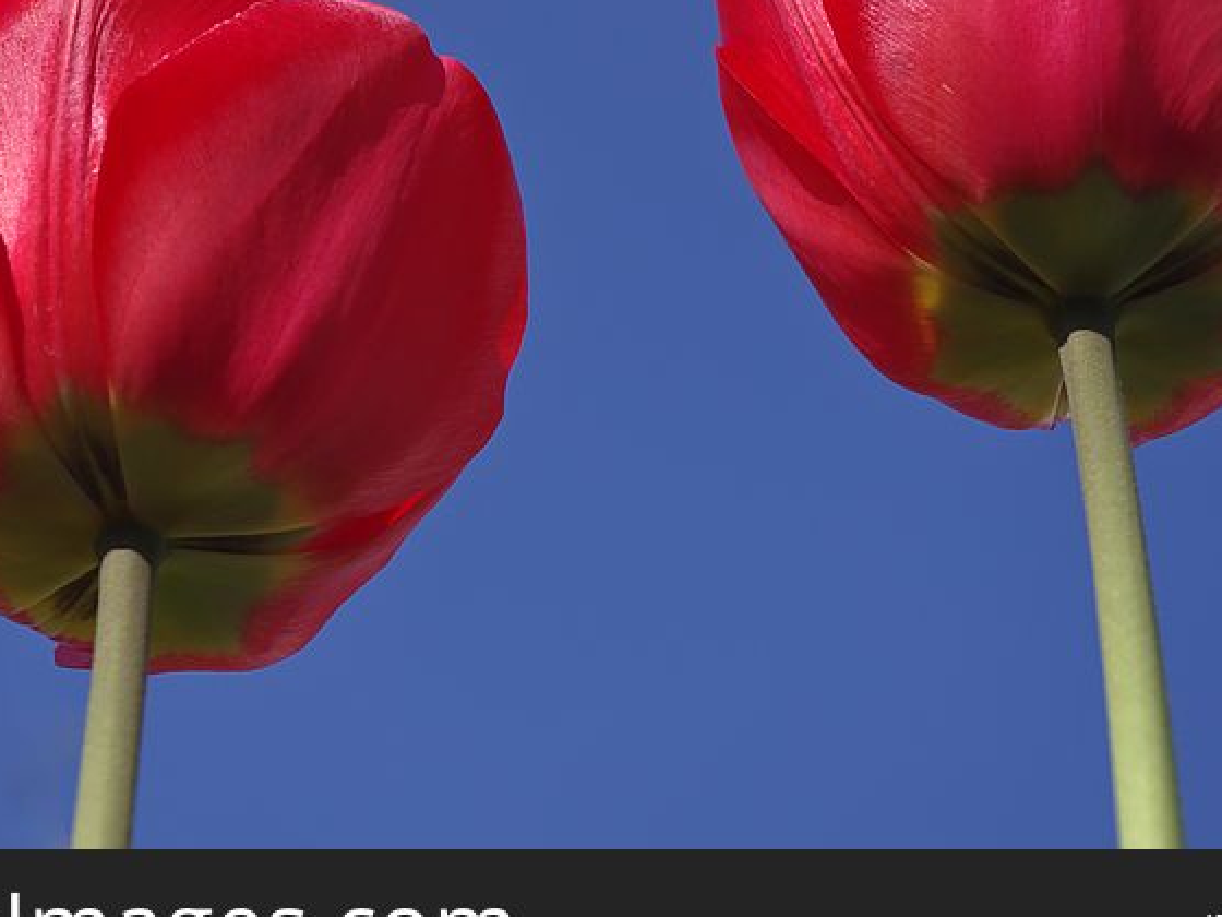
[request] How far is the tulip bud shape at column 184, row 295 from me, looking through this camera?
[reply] 13.3 inches
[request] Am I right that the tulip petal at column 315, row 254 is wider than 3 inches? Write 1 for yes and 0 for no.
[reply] 0
